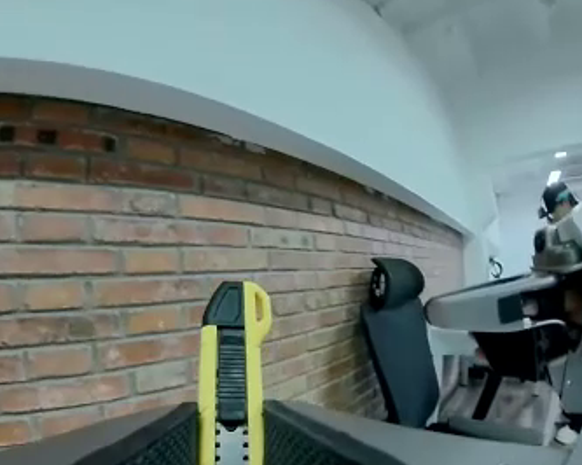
[request] Compare the depth of the spot at (25, 271) and the spot at (161, 112). Which is farther? Reply in plain English.
[reply] That would be the spot at (161, 112).
[request] What's the range from the camera to the spot at (383, 175)? Reply in plain English.
[reply] Close to 0.91 metres.
[request] in the picture how much farther away the spot at (287, 317) is than the spot at (84, 404)
Reply in plain English.
[reply] Depth difference is 0.37 metres.
[request] Tell me the distance from the viewpoint to the spot at (21, 296). Reply in plain English.
[reply] Estimated at 0.26 metres.
[request] What's the camera's distance to the spot at (250, 217)? Reply in plain English.
[reply] It's 0.63 metres away.
[request] The spot at (383, 175) to the spot at (84, 404), how far? Reply in plain English.
[reply] I'd say 1.01 metres.
